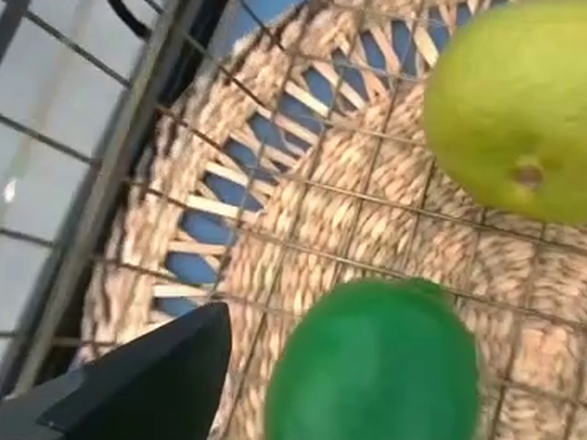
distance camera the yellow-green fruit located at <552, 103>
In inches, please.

5.6 inches

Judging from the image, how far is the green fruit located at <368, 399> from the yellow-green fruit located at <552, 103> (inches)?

4.0 inches

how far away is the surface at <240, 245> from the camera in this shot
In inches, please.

9.1 inches

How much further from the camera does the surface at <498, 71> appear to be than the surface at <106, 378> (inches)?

2.9 inches

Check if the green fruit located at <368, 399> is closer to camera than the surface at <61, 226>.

yes

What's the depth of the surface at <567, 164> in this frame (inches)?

5.8 inches

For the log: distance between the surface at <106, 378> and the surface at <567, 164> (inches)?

5.4 inches

